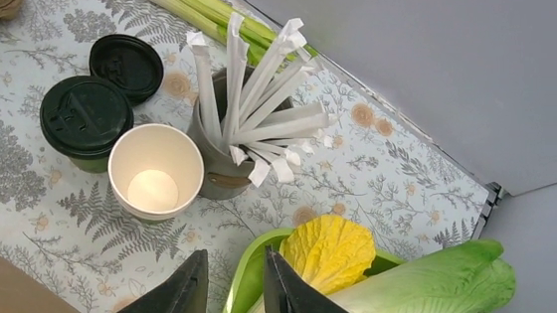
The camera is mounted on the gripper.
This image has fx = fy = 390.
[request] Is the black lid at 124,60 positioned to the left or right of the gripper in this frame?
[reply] left
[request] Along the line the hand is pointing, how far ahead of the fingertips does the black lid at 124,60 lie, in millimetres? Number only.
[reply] 393
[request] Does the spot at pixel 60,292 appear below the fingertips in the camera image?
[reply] yes
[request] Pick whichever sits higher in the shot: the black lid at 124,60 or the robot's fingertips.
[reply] the black lid at 124,60
